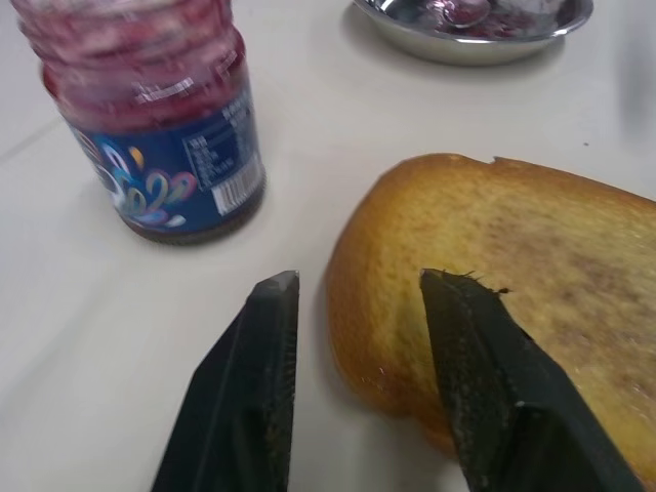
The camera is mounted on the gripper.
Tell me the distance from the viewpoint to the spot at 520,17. roughly 0.259 m
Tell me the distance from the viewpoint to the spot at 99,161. roughly 0.119 m
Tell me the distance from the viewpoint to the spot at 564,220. roughly 0.135 m
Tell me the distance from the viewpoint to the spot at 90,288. roughly 0.140 m
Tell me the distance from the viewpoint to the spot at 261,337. roughly 0.076 m
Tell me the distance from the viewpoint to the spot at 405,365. roughly 0.102 m
